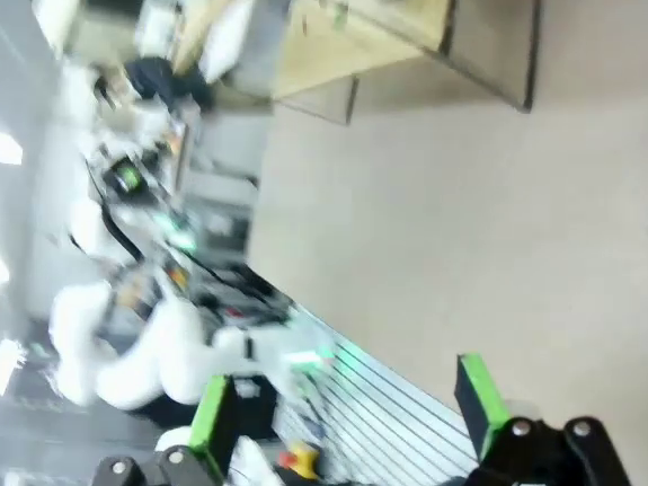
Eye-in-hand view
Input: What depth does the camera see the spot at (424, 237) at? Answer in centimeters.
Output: 55.9
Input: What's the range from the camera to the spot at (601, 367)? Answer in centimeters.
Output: 31.7
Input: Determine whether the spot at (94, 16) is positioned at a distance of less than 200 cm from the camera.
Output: no
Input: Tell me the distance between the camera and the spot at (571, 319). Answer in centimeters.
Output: 35.5
